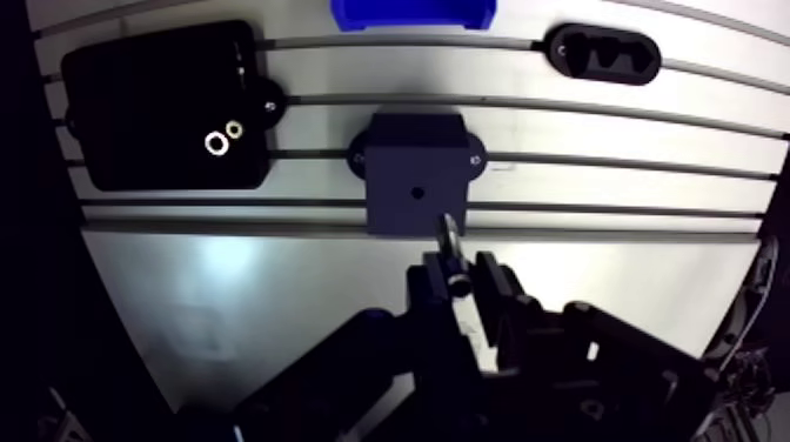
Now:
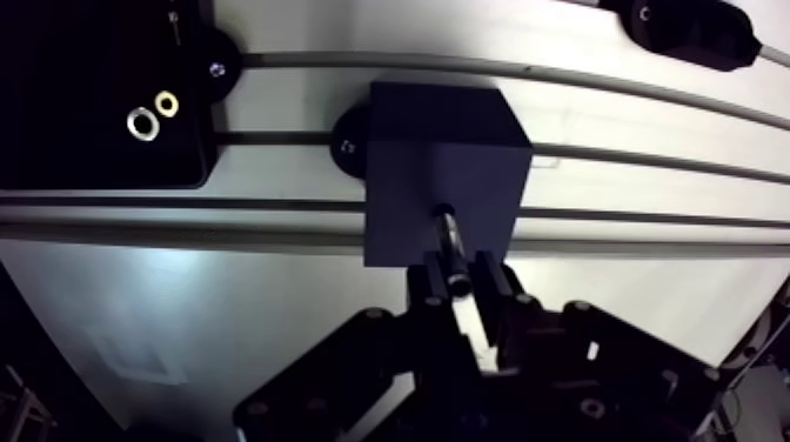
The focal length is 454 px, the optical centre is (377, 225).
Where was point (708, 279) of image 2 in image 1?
[667, 263]
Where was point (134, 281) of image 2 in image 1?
[201, 265]
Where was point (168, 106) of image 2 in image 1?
[235, 131]
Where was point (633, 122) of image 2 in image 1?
[570, 132]
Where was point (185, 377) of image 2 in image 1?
[234, 354]
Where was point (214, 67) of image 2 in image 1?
[268, 105]
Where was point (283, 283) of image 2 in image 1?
[316, 264]
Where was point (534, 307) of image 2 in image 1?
on the gripper
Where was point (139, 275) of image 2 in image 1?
[205, 260]
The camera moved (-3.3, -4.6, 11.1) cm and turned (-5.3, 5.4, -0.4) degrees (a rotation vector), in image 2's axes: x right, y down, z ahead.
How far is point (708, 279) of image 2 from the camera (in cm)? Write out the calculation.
Same point in image 1: (667, 263)
Lens distortion: too large to triangulate
Depth by eye ≈ 33.2 cm
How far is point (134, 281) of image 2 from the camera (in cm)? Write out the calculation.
Same point in image 1: (201, 265)
Lens distortion: too large to triangulate
Depth by eye ≈ 32.9 cm
